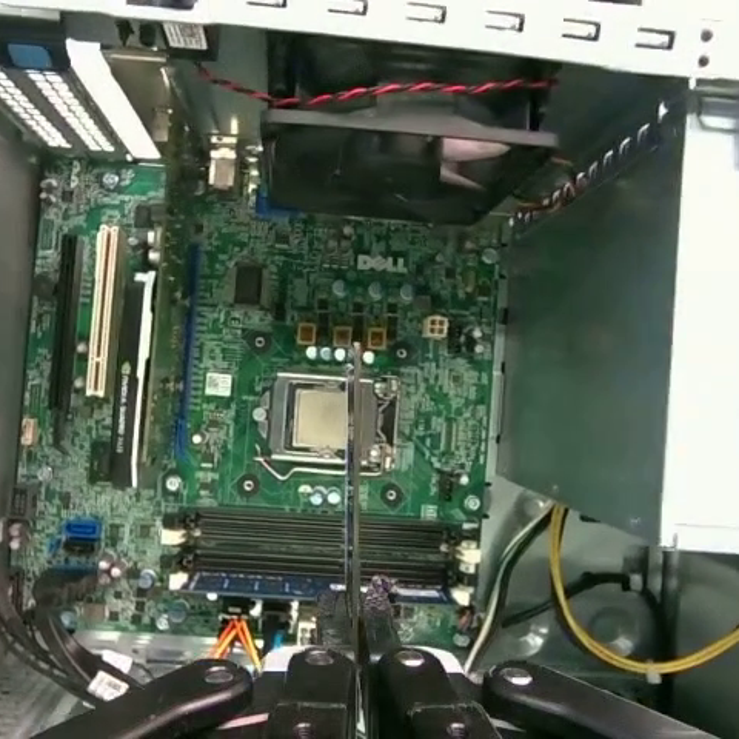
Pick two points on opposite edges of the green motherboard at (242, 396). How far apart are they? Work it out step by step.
True size ~ 24.3 cm
Edge pixels: (27, 376), (488, 419)
Size in pixels = sqrt((488 - 27)**2 + (419 - 376)**2) = 463 px
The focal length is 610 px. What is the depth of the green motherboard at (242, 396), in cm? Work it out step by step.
Distance = focal length * true size / size in pixels = 610 * 24.3 / 463 = 32.0 cm
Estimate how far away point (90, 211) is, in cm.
31.9
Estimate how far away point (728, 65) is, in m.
0.173
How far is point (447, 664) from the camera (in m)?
0.122
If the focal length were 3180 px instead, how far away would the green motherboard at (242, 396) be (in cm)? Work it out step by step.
Distance = focal length * true size / size in pixels = 3180 * 24.3 / 463 = 166.9 cm
